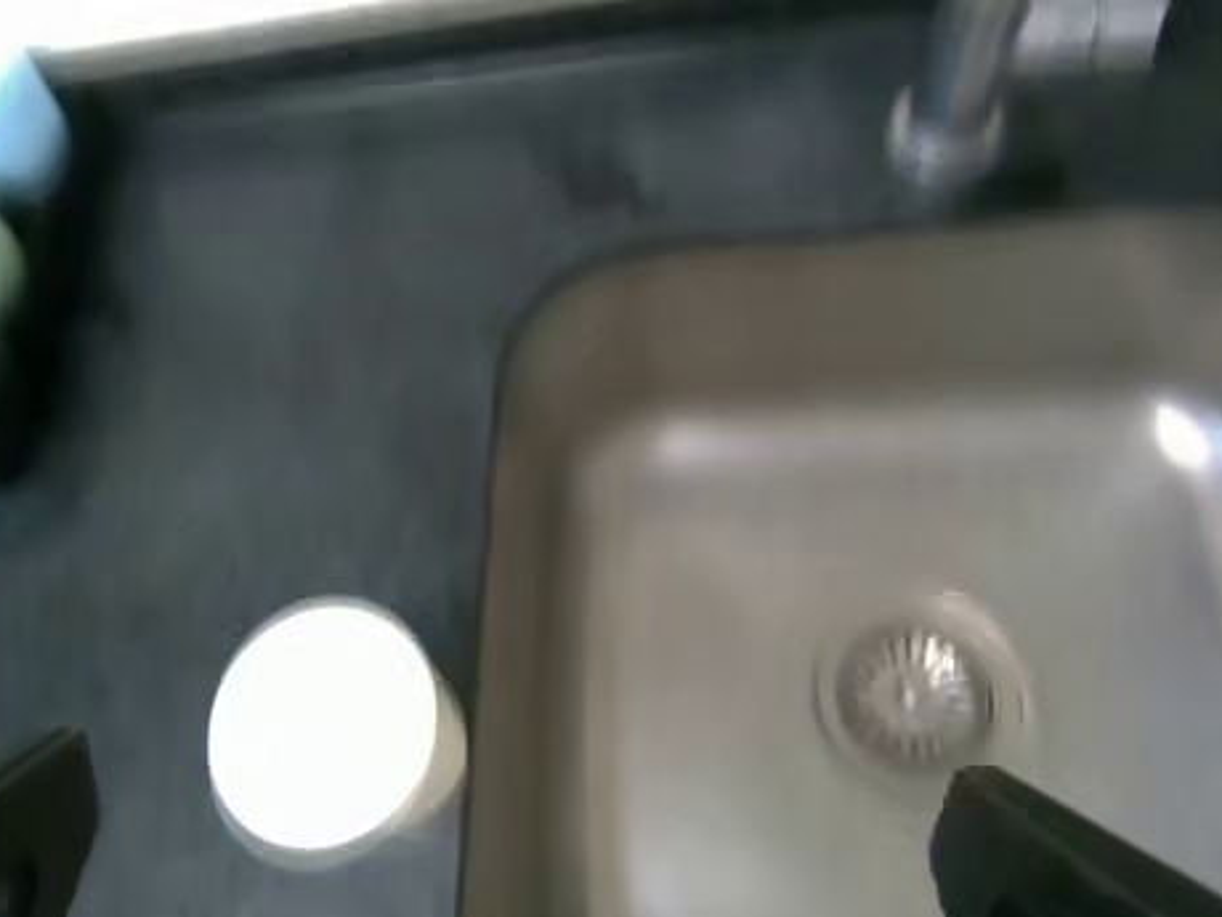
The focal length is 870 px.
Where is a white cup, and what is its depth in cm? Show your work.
Position in the image: (328, 732)
Endpoints: (210, 789), (438, 674)
Size in pixels = sqrt((438 - 210)**2 + (789 - 674)**2) = 255 px
True size ~ 8.1 cm
Depth = focal length * true size / size in pixels = 870 * 8.1 / 255 = 27.6 cm
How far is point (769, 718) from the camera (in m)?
0.452
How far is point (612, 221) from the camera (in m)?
0.434
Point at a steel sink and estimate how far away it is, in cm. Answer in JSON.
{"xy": [864, 535], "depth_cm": 47.4}
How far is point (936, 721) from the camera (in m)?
0.441
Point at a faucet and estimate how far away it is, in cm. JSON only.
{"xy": [970, 81], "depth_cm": 39.4}
